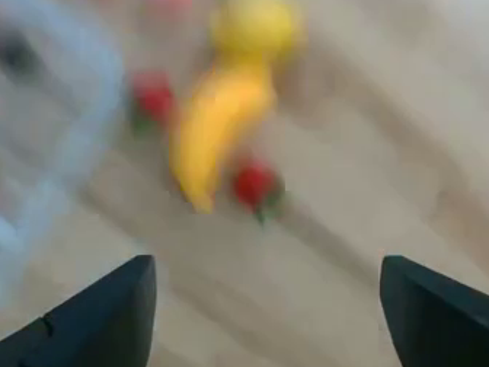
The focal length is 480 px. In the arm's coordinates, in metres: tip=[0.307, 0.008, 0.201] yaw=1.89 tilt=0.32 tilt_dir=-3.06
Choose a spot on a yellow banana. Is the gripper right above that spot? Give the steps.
Yellow banana: at (208, 131)
Spot straight below the gripper: (226, 208)
Gap right in the image ≈ -0.013 m
Gap up in the image ≈ 0.050 m
Image right, in the arm's axes = (cos(yaw), sin(yaw)) = (cos(1.89), sin(1.89)) = (-0.314, 0.949)
Image up, in the arm's axes = (-sin(yaw), cos(yaw)) = (-0.949, -0.314)
Move = gap right · image right + gap up · image up = -0.013 · (-0.314, 0.949) + 0.050 · (-0.949, -0.314) = (-0.043, -0.028) m
Goal = tip + move = (0.307, 0.008) + (-0.043, -0.028) = (0.264, -0.020) m
Distance to move = √((-0.043)² + (-0.028)²) = 0.051 m
Lined up (within 0.02 m)? 0.051 ≥ 0.02, so no
